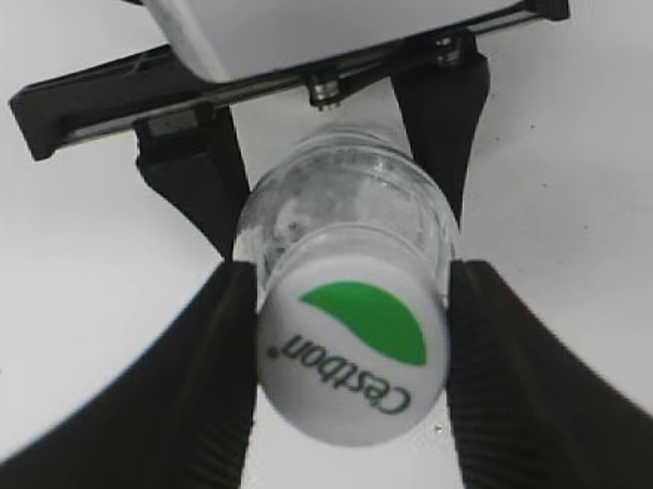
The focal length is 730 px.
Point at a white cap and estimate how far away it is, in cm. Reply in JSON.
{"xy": [353, 329], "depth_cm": 11.1}
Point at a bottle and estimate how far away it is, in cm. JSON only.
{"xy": [347, 229], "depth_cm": 11.9}
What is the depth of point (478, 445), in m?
0.099
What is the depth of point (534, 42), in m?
0.294
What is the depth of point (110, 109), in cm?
20.5
